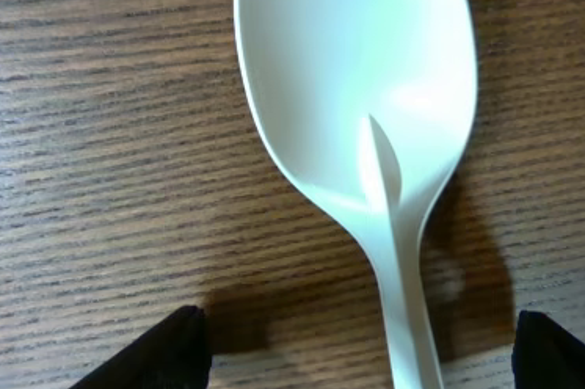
**Question:** Tell me how to nudge the arm so it's aiming right at the spoon at column 356, row 54. Use centimetres.
**Answer:** left 0.1, up 4.9

**Question:** the depth at the spoon at column 356, row 54 (centimetres)?
**Answer:** 8.9

